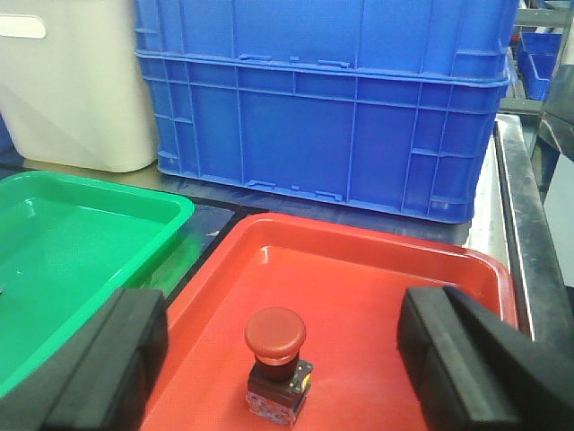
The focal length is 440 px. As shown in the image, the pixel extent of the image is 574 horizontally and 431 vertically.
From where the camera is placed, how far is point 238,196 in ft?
1.86

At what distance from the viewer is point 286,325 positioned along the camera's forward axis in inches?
10.84

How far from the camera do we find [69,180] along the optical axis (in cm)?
54.2

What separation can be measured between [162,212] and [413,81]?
0.993ft

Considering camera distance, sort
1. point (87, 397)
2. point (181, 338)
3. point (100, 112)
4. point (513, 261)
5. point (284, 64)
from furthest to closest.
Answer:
point (100, 112) → point (284, 64) → point (513, 261) → point (181, 338) → point (87, 397)

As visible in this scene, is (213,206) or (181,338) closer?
(181,338)

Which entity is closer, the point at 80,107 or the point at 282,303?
the point at 282,303

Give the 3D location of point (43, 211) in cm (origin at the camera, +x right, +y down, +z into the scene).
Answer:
(-28.9, 1.2, 53.6)

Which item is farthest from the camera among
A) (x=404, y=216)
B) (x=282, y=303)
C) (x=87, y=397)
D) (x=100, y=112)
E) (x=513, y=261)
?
(x=100, y=112)

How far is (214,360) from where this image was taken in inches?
13.58

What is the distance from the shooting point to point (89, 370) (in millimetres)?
79

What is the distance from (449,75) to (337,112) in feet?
0.39

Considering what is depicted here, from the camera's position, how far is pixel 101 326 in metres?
0.09

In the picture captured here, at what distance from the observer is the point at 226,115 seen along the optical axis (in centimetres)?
53.6

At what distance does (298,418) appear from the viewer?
30.3 centimetres

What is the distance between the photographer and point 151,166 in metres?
0.64

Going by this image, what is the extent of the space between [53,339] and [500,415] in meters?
0.33

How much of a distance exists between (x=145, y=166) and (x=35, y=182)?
0.14m

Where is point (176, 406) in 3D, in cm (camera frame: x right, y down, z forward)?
(-7.6, 14.3, 31.3)

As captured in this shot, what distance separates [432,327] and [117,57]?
1.762 ft

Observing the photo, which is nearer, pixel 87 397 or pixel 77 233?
pixel 87 397

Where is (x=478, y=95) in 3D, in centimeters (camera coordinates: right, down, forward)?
(18.5, -10.2, 42.8)

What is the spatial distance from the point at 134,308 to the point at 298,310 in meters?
0.30
